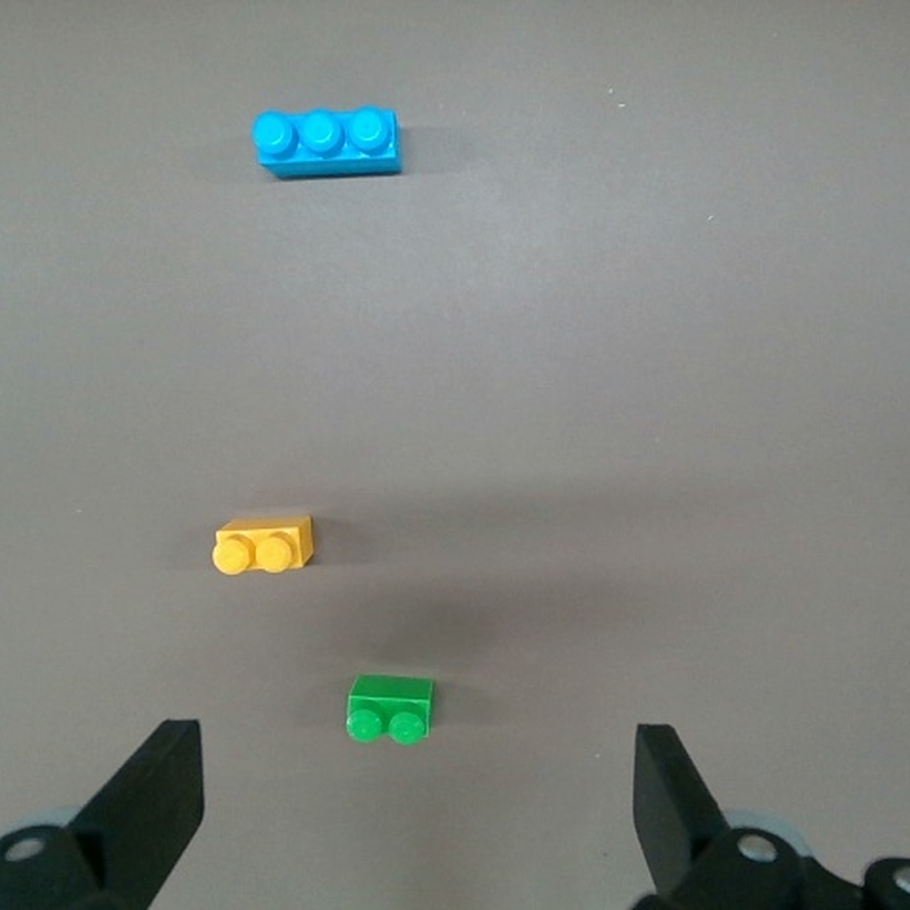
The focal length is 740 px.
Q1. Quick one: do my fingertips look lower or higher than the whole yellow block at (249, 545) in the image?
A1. lower

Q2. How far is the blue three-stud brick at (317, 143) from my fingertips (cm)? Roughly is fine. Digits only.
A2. 44

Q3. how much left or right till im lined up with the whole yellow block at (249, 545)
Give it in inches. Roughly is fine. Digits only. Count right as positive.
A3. -6

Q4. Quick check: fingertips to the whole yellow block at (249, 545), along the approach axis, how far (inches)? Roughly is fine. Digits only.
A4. 14

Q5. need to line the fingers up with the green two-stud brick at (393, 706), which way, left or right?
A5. left

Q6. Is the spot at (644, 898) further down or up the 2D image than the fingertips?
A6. down

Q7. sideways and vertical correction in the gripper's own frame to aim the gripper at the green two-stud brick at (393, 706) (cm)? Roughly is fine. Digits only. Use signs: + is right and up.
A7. -5, -16

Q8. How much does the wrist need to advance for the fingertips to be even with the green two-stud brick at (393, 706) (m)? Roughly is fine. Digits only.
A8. 0.39

